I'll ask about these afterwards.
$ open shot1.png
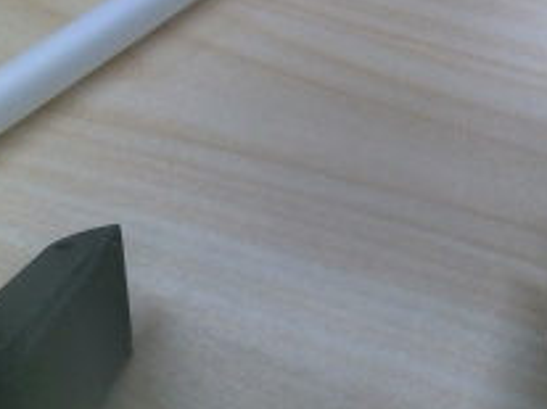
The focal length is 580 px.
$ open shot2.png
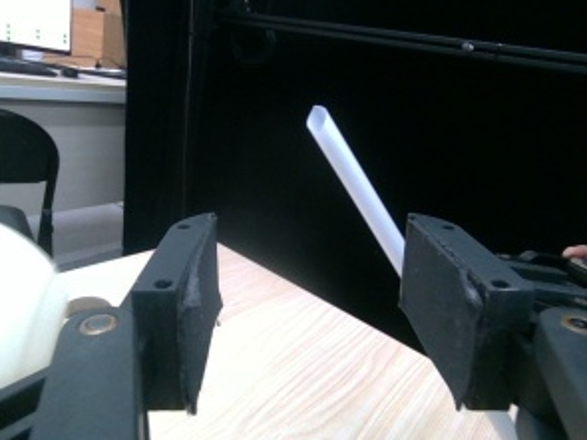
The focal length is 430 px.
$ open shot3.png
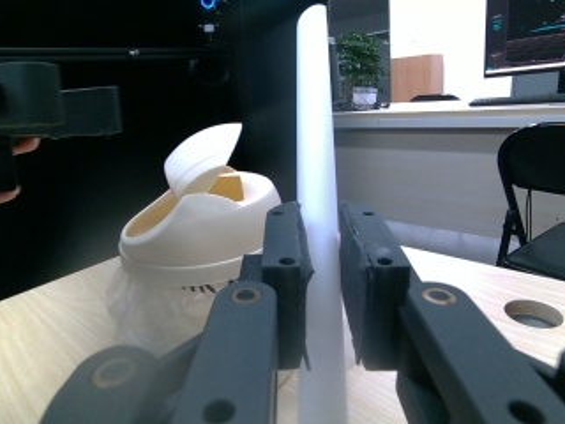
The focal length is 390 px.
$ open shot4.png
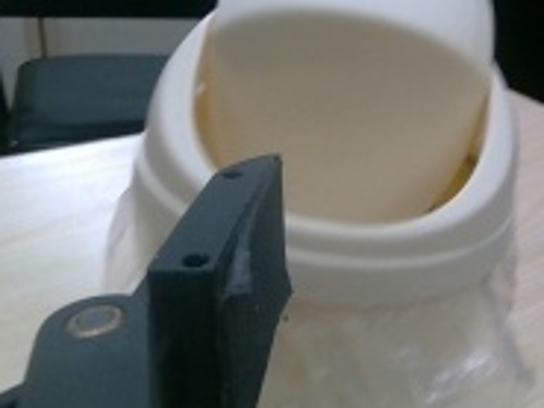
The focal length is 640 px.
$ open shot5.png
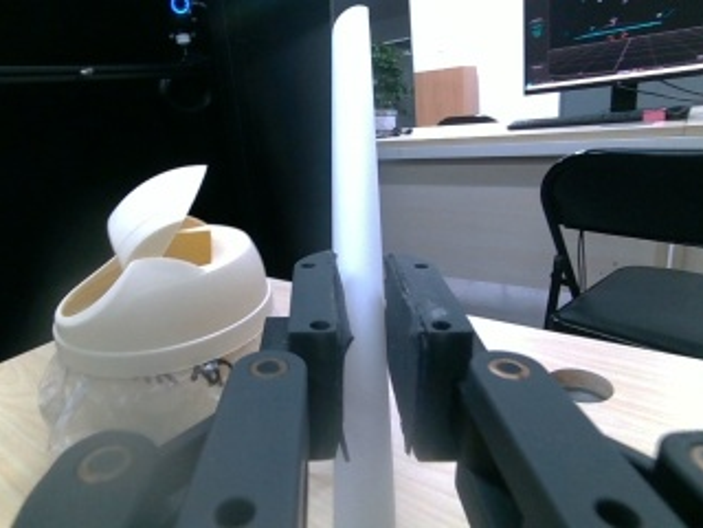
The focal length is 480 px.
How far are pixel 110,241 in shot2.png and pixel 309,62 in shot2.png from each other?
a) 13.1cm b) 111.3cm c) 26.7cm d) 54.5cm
b
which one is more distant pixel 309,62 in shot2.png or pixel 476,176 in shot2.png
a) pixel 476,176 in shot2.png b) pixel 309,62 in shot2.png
b
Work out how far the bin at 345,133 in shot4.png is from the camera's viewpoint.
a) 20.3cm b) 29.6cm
a
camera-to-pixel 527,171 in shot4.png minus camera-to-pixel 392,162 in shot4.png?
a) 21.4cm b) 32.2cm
b
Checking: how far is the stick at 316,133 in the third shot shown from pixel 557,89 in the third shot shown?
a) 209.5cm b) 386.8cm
a
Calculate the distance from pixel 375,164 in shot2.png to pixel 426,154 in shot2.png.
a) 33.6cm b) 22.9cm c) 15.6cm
c
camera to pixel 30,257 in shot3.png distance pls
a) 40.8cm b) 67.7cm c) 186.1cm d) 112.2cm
d
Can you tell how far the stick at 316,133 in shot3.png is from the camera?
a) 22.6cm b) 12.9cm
b
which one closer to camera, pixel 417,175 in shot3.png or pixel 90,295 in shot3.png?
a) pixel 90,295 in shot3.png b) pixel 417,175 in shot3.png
a
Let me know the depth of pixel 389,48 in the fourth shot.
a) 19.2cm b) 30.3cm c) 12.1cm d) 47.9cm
a
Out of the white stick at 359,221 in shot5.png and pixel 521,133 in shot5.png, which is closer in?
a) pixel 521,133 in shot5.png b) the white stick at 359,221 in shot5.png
b
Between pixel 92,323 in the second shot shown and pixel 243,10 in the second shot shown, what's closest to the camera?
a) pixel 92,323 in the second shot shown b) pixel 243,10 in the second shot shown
a
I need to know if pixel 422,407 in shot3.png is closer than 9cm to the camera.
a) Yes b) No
a
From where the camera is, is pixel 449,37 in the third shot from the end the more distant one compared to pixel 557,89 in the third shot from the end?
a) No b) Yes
b
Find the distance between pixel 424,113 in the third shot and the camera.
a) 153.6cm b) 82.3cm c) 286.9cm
a
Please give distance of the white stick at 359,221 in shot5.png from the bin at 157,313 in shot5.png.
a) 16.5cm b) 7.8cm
a
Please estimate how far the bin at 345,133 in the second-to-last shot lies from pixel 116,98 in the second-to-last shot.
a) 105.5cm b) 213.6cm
a
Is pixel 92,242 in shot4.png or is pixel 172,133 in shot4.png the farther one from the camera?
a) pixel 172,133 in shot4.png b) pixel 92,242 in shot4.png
b
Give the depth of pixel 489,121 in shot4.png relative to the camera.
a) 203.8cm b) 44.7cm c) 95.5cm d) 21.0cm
d
